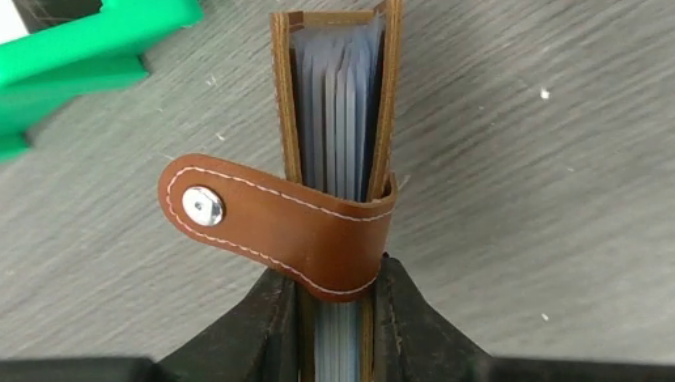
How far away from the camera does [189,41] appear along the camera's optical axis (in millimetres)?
229

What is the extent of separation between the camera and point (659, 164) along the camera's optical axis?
0.171 meters

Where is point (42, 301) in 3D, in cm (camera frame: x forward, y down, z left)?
(31.3, 6.2, 16.4)

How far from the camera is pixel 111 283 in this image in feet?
0.939

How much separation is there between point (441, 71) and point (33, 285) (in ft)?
0.838

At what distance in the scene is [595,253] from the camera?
0.186 metres

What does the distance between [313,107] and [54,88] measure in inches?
5.00

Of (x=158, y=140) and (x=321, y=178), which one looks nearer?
(x=321, y=178)

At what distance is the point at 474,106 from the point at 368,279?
0.095 m

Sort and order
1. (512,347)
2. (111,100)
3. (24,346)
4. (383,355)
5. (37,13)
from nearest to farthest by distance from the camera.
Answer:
(383,355), (512,347), (37,13), (111,100), (24,346)

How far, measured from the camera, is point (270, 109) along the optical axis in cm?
22.2

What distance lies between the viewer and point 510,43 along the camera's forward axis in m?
0.180

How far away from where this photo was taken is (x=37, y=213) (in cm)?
29.5

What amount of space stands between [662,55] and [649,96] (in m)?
0.012

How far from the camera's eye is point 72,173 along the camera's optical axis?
10.89 inches

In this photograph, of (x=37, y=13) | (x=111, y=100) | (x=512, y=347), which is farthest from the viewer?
(x=111, y=100)

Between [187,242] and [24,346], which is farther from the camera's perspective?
[24,346]

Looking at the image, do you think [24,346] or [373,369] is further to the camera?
[24,346]

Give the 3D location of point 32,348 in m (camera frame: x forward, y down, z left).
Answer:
(0.330, 0.093, 0.180)

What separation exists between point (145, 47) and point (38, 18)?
0.141 feet

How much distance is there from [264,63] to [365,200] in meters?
0.114

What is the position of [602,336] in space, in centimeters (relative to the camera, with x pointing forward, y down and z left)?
(19.2, 5.0, -9.1)

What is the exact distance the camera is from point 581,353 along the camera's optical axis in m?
0.197
